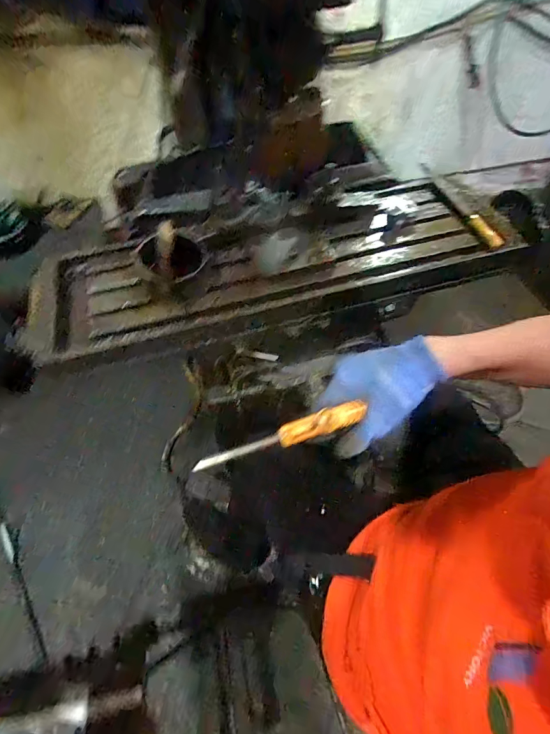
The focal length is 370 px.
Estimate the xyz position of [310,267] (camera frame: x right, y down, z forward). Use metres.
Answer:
(0.057, -0.160, 0.596)

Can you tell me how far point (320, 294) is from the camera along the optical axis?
0.60m

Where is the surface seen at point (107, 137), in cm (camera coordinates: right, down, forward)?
(-64.8, -88.8, 144.4)

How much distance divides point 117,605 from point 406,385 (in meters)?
1.23

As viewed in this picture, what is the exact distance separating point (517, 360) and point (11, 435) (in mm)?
1561

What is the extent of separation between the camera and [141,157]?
1.52m

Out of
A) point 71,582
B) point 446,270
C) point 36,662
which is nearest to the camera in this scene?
point 446,270

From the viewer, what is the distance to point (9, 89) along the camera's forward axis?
4.276 feet

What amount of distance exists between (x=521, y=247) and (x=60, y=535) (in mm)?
1476

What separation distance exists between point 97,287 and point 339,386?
0.47 m

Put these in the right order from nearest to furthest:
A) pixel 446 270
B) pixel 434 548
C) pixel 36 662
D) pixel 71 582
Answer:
pixel 434 548 < pixel 446 270 < pixel 36 662 < pixel 71 582

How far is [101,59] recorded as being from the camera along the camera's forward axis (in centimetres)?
123.0

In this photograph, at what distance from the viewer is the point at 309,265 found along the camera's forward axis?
59.5cm

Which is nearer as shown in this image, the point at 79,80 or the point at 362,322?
the point at 362,322

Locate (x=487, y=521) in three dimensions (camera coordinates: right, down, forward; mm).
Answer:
(153, 110, 267)

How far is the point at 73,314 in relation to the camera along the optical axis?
1.983ft

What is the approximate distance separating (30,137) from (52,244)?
41.5 centimetres

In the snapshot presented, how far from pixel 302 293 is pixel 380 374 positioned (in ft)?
0.94

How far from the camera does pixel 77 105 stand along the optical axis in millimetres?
1362

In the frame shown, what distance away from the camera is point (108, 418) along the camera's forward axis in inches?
56.00

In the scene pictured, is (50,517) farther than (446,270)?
Yes

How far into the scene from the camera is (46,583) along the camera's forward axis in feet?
3.77

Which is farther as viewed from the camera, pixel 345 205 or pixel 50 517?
pixel 50 517
